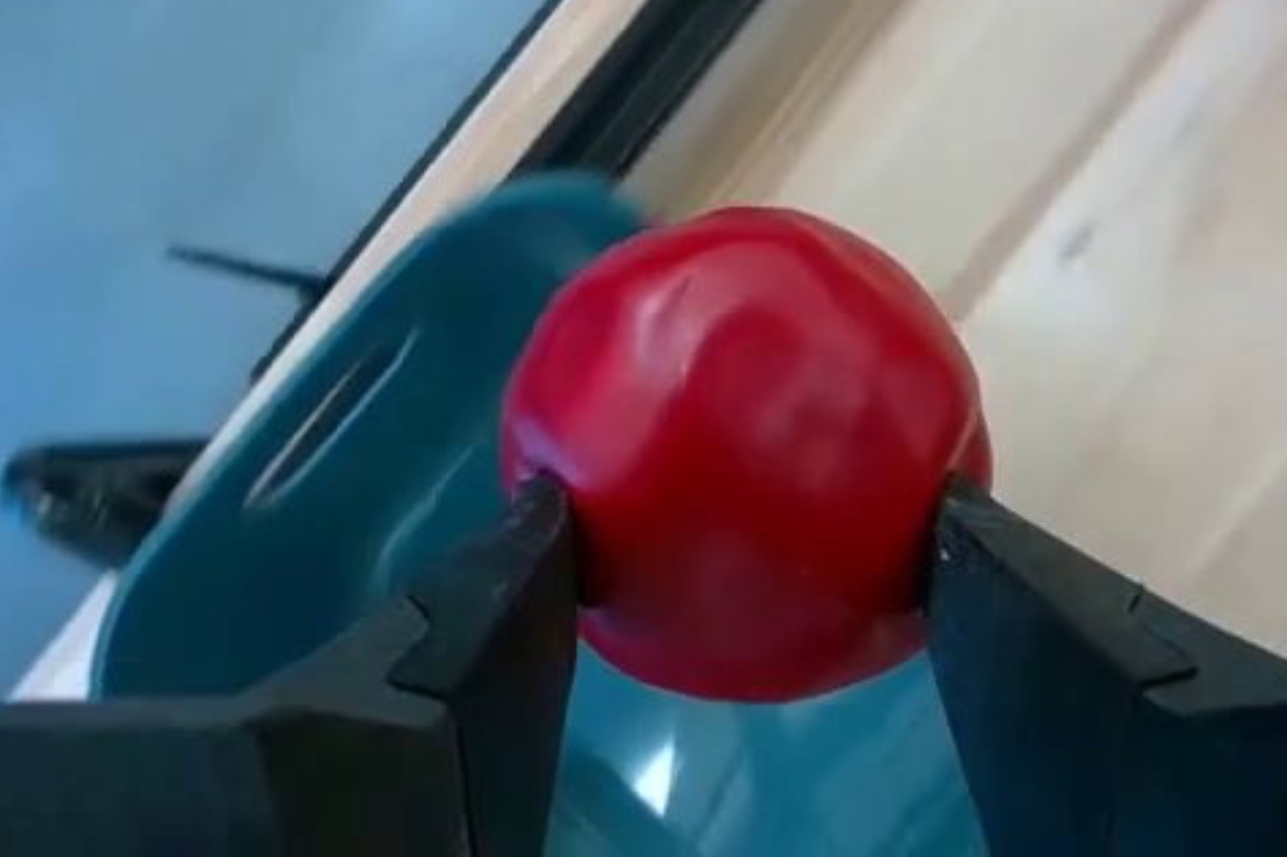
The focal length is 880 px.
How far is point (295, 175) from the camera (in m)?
1.177
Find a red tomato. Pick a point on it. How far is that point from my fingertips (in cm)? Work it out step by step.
Where the fingertips would meet: at (751, 528), depth: about 11.0 cm
Red tomato: at (746, 390), depth: about 9.5 cm
Ahead = object depth - fingertip depth = 9.5 - 11.0 = -1.5 cm
Right of the fingertips: about -0.2 cm
Down from the fingertips: about -1.7 cm
Distance = sqrt(ahead^2 + right^2 + down^2) = sqrt((-1.5)^2 + (-0.2)^2 + (-1.7)^2) = 2.3 cm
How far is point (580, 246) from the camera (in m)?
0.175
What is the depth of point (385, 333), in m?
0.169
